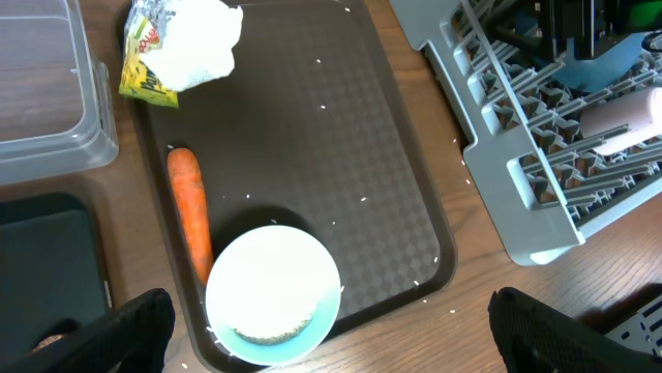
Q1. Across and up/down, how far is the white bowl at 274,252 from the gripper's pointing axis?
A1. Left 5.7 cm, then down 12.8 cm.

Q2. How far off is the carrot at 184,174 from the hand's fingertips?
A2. About 26.7 cm.

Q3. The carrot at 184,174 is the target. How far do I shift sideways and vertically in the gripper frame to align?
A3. Left 14.1 cm, then down 5.7 cm.

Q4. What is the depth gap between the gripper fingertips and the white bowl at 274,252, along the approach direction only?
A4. About 19.4 cm.

